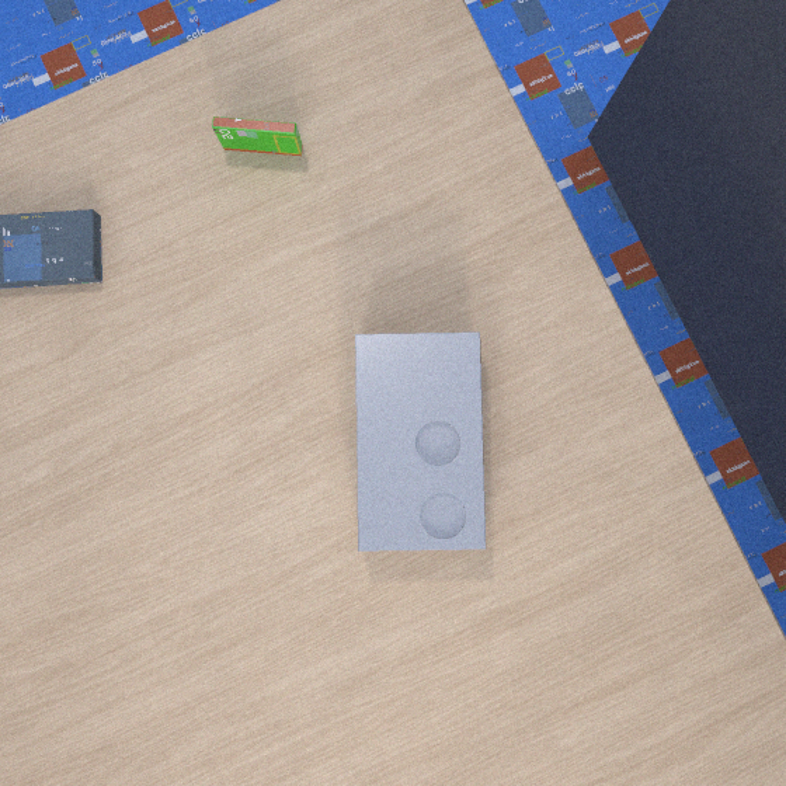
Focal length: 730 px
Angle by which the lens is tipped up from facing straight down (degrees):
5 deg
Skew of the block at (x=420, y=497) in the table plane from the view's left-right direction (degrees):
89 deg
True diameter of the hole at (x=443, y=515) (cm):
2.9 cm
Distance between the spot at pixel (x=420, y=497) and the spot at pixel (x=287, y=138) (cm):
26.0 cm
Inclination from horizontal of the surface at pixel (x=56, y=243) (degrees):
0 deg
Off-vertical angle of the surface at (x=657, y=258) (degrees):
1 deg
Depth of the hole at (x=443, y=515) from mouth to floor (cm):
0.4 cm
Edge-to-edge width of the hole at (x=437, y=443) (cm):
2.9 cm
